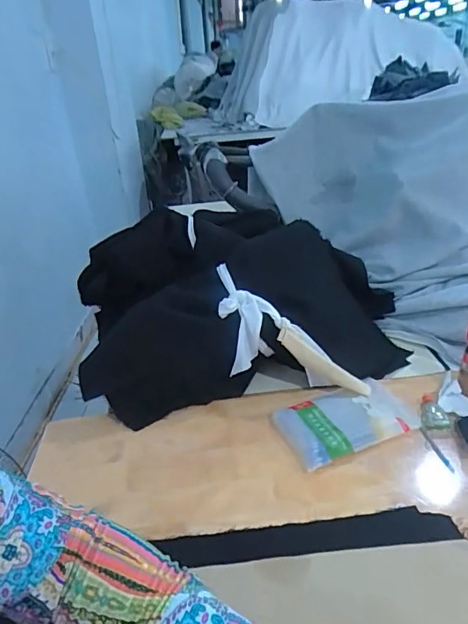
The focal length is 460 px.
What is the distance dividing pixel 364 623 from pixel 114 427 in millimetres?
396

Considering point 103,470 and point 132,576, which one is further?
point 103,470

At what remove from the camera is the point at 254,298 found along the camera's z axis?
0.689 m

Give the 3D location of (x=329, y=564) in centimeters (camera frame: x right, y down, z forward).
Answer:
(9.4, 24.7, 44.7)

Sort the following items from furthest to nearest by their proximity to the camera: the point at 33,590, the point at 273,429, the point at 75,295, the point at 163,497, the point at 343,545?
1. the point at 75,295
2. the point at 273,429
3. the point at 163,497
4. the point at 343,545
5. the point at 33,590

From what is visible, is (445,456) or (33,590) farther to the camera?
(445,456)

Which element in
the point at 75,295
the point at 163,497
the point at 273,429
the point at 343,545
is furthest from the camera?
the point at 75,295

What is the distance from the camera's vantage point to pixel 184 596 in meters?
0.326

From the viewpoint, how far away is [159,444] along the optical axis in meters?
0.622

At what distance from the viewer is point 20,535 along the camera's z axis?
30.0 cm

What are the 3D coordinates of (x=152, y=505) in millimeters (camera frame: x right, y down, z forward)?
(-95, 225, 531)

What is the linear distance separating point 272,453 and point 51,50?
7.254 ft

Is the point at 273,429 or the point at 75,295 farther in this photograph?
the point at 75,295

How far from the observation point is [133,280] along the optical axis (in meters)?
0.843

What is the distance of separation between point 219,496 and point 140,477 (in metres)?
0.103

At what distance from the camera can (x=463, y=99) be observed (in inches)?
32.38

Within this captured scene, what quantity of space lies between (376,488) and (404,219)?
1.712 ft

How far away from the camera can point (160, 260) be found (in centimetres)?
84.1

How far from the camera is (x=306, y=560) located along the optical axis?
0.452 m

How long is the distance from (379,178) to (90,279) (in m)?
0.608

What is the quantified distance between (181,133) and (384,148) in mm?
1901

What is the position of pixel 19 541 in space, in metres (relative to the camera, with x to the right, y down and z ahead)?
(-0.140, 0.150, 0.298)

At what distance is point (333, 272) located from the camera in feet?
2.575
